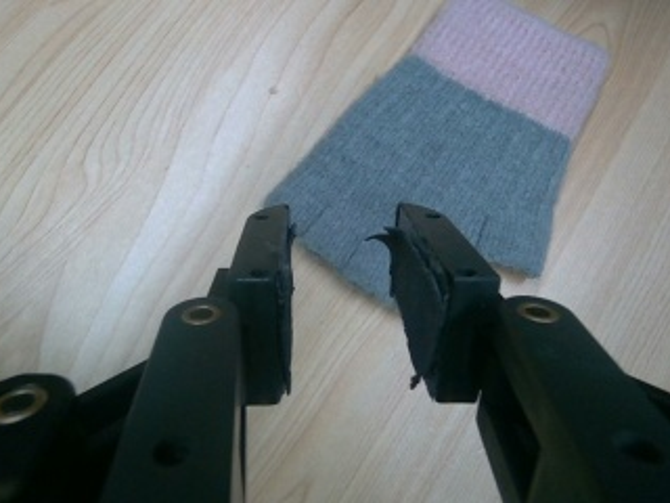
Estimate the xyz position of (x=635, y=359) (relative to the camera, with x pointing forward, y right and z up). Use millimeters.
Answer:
(198, 127, -46)

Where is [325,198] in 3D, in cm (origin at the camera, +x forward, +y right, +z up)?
(19.9, -0.4, 2.3)

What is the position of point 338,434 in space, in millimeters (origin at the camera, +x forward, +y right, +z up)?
(180, 1, -73)

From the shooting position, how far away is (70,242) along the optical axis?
19.1 centimetres

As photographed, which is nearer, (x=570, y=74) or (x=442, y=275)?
(x=442, y=275)

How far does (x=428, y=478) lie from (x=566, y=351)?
0.13 meters

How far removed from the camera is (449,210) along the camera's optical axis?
0.21 metres

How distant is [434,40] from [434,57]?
0.034 ft

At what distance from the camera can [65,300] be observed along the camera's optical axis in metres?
0.18

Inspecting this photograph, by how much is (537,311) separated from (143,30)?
0.23 m

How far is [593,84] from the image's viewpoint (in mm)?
230

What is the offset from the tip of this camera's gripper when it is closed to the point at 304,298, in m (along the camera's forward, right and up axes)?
(0.081, -0.017, -0.018)

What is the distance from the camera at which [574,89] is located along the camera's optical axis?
0.747ft

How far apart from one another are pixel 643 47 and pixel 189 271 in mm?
251

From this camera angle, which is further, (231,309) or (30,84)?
(30,84)

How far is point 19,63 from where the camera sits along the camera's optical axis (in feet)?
0.69

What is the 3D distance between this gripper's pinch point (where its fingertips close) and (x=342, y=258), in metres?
0.08

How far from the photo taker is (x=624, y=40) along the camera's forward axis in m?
0.24

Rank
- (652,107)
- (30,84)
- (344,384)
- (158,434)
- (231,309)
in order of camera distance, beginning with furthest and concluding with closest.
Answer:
(652,107), (30,84), (344,384), (231,309), (158,434)

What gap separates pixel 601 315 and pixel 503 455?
0.16 m

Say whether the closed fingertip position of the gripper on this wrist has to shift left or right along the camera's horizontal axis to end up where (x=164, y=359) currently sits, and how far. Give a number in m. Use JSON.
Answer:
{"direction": "left", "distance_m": 0.029}

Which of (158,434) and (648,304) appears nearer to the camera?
(158,434)

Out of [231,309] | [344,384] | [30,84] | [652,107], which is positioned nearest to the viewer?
[231,309]

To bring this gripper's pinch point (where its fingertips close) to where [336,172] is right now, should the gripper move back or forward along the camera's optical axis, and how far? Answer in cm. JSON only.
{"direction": "forward", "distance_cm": 9.1}

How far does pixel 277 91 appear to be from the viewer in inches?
8.55

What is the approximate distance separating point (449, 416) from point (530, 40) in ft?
0.61

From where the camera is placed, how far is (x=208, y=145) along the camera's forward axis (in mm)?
208
